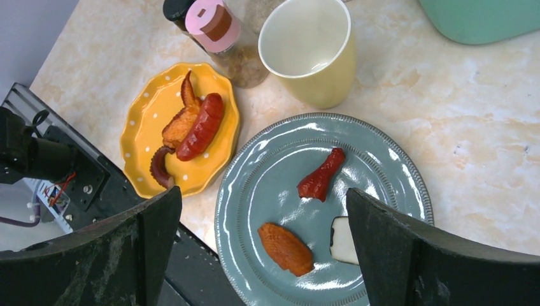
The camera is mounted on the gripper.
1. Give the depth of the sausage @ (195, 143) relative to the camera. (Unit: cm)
33.7
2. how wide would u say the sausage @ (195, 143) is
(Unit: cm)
2.9
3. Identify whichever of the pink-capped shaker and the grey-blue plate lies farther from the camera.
grey-blue plate
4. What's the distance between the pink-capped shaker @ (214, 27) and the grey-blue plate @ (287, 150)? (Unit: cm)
14.6
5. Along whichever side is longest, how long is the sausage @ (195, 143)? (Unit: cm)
9.2
